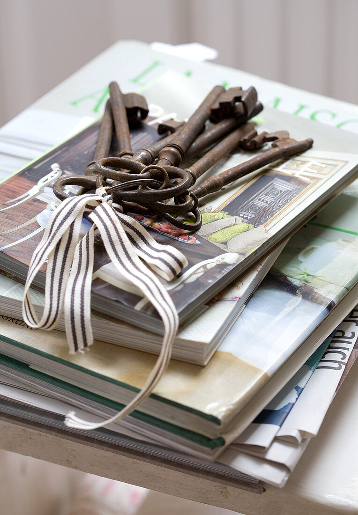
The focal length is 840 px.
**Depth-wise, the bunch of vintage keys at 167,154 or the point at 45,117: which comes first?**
Pretty sure it's the bunch of vintage keys at 167,154.

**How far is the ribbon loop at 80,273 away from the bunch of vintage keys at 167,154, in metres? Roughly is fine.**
Roughly 0.13 m in a straight line.

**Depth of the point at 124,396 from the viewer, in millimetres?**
Roughly 501 mm.

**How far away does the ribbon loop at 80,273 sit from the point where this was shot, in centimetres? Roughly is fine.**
51 cm.

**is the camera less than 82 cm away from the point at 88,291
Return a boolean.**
True

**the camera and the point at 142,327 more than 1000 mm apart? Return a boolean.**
False

